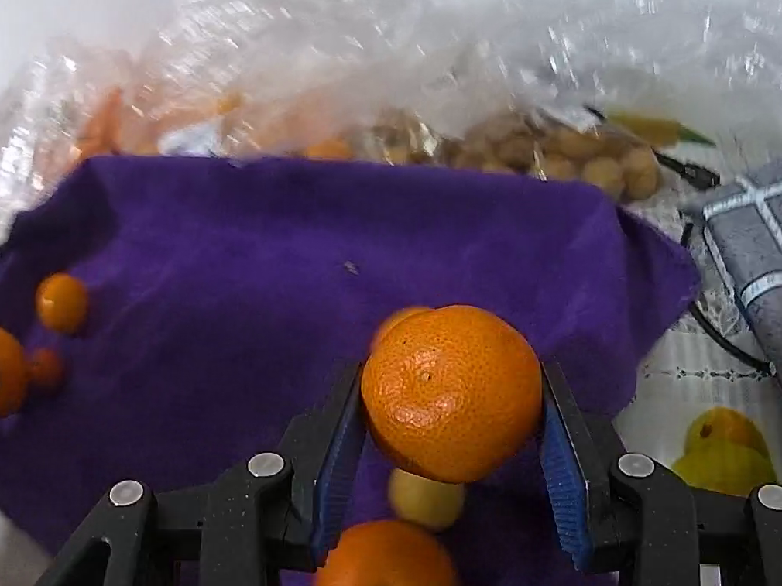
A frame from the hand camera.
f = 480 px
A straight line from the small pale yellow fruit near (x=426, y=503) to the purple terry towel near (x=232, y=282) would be 0.147 m long.
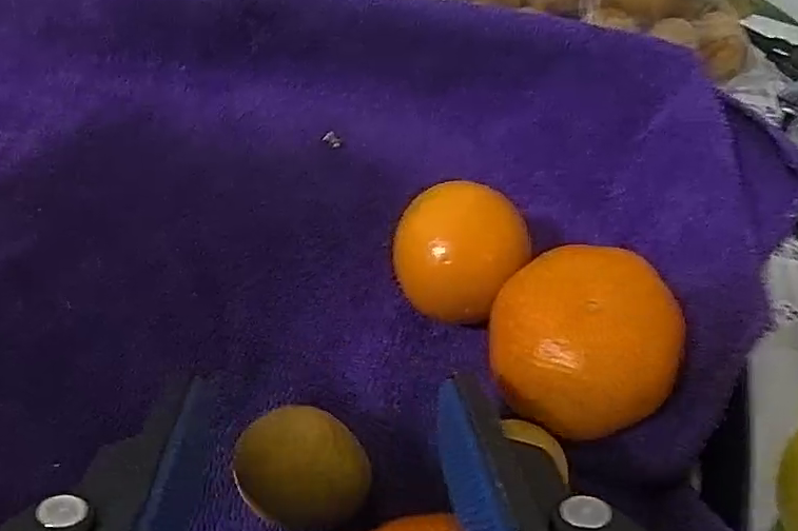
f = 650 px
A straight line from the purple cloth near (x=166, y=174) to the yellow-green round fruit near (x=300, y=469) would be 0.111 m long.
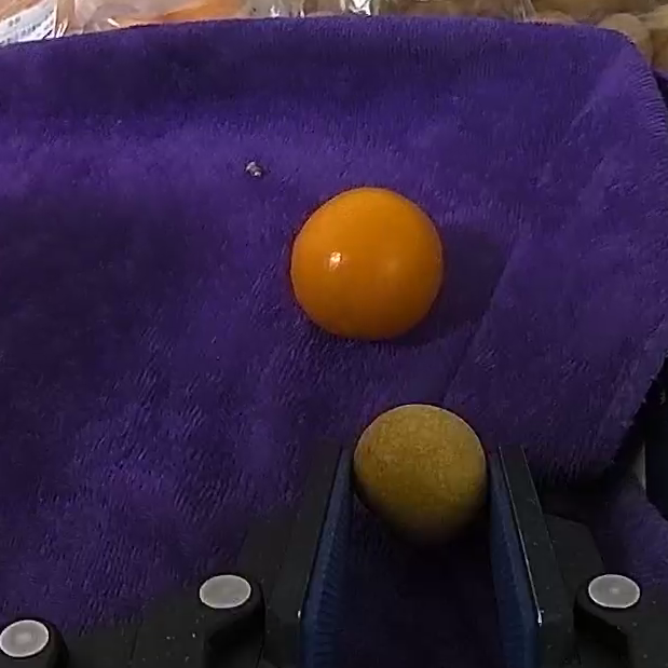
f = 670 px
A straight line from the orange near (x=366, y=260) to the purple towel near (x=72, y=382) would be 0.083 m long.
